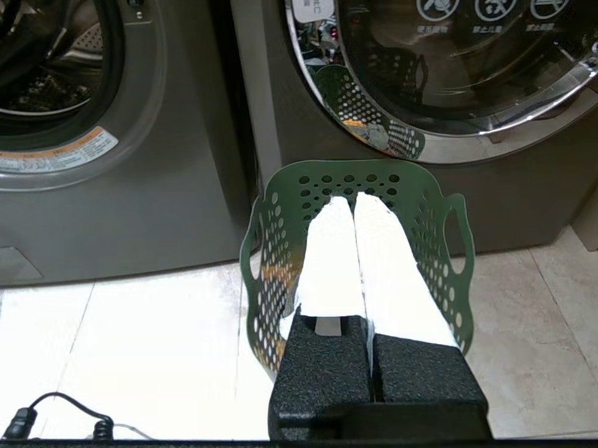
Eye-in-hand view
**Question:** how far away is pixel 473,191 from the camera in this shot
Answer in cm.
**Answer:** About 68.0 centimetres from the camera.

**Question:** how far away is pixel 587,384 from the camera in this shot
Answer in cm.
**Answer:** I'd estimate 67.7 centimetres.

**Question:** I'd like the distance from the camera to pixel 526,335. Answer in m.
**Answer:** I'd estimate 0.746 metres.

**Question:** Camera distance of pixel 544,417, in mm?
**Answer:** Estimated at 647 millimetres.

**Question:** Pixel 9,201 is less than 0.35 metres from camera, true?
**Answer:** no

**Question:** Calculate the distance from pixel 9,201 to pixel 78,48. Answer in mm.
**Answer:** My estimate is 484 millimetres.

